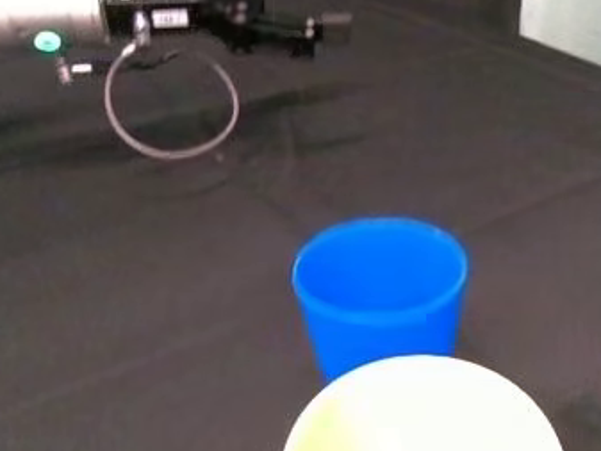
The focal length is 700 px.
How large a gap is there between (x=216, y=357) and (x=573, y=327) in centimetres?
17.8

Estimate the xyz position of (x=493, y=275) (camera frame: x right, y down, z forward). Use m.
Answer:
(0.107, 0.028, 0.381)

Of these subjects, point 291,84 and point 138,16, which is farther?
point 291,84

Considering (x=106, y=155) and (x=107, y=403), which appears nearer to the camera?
(x=107, y=403)

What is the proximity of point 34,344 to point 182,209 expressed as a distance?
0.461 ft

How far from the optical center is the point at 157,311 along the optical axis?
1.266ft

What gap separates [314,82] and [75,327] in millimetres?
352

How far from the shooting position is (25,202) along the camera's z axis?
510mm

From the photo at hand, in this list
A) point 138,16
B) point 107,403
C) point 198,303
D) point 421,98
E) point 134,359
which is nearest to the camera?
point 107,403

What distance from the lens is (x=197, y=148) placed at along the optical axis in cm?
55.6

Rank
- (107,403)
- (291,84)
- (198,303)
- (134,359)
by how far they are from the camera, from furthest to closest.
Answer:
(291,84) → (198,303) → (134,359) → (107,403)

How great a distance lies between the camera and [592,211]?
42.6 centimetres

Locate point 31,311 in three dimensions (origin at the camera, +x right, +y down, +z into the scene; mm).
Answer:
(-147, 48, 399)

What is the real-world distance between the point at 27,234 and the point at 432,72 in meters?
0.377

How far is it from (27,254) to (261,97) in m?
0.264

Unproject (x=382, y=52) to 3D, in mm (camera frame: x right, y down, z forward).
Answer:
(82, -170, 708)

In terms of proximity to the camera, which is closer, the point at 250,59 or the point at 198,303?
the point at 198,303

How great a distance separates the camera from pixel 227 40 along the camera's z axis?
0.458 meters

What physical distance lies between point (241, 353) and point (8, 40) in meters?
0.244

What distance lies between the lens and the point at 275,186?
495mm

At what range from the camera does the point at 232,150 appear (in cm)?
55.0

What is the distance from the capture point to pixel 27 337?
380 mm

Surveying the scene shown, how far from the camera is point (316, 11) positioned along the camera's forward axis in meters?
0.843
